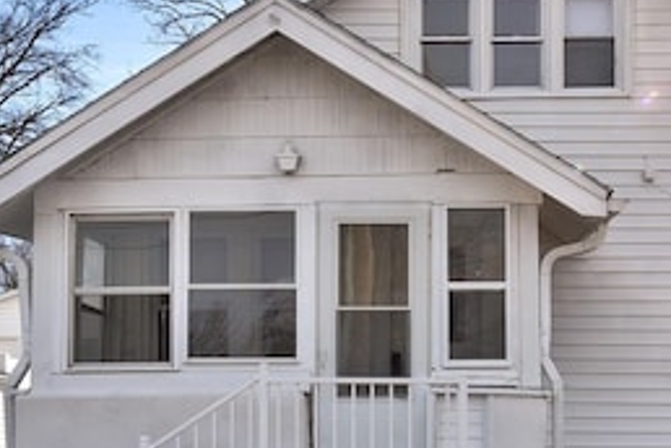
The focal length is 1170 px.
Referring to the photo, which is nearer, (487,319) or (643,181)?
(487,319)

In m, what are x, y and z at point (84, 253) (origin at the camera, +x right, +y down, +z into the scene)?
(-1.96, 0.24, 9.57)

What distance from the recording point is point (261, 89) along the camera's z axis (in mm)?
9397

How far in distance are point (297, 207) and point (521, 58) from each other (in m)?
3.35

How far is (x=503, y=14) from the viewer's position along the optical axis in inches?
453

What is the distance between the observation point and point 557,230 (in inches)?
397

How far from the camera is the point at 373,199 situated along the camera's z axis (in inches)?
362

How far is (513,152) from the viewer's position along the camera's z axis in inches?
340

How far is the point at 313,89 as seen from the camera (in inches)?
368

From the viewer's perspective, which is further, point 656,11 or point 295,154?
point 656,11

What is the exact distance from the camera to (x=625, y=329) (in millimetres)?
10734

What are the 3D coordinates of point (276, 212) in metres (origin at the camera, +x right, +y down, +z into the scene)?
(-0.45, -0.09, 9.34)

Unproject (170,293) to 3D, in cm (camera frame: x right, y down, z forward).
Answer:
(-128, 54, 940)

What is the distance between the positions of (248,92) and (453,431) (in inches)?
122

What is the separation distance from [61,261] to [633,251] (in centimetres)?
512

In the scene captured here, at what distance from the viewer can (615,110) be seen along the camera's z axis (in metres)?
11.0

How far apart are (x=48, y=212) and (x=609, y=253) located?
5.02m

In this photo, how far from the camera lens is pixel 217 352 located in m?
9.31

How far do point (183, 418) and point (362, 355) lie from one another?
4.69ft

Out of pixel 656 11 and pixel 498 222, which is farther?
pixel 656 11

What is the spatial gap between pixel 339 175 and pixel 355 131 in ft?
1.20
